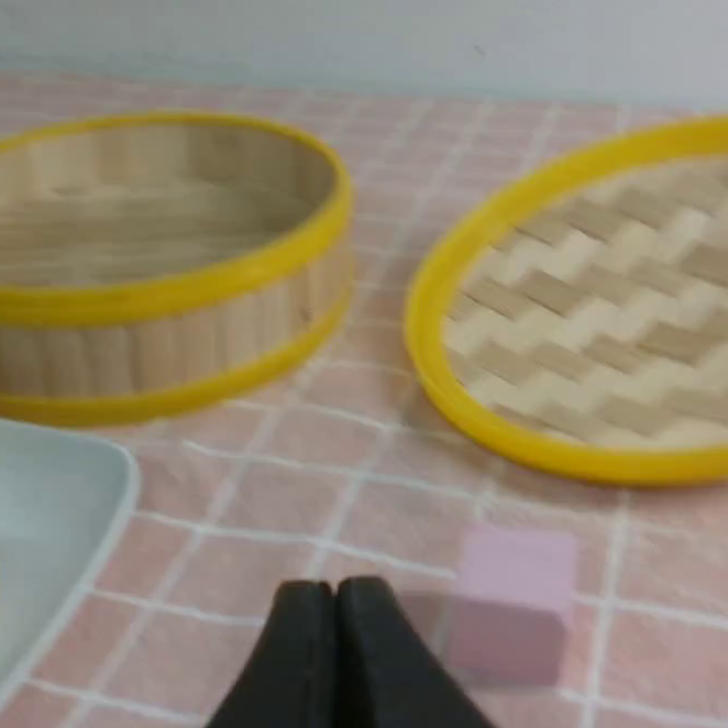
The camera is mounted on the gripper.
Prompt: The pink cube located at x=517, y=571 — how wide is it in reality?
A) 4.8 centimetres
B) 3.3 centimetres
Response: B) 3.3 centimetres

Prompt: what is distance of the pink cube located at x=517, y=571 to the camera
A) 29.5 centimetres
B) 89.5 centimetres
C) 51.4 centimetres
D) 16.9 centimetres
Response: A) 29.5 centimetres

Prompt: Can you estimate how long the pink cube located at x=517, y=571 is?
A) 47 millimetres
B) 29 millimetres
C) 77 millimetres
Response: A) 47 millimetres

